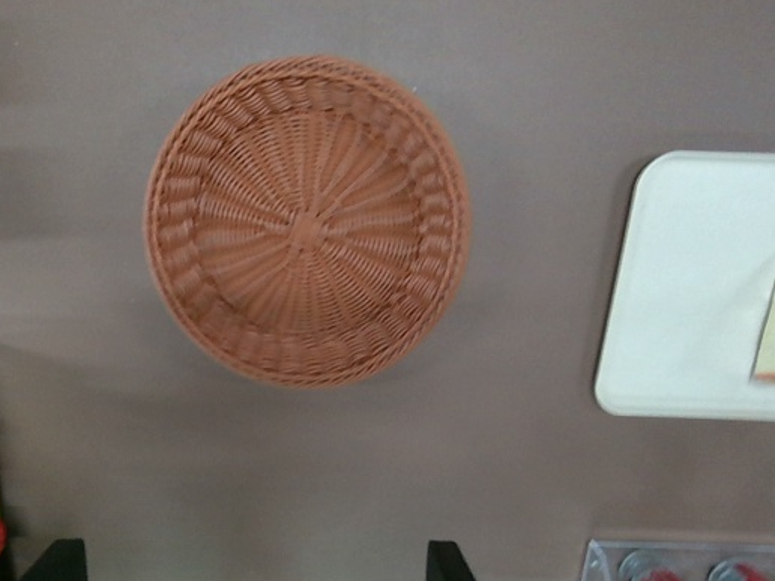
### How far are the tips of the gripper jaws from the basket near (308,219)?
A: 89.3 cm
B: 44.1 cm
B

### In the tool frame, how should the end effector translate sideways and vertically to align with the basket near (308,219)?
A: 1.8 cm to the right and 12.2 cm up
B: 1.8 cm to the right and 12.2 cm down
A

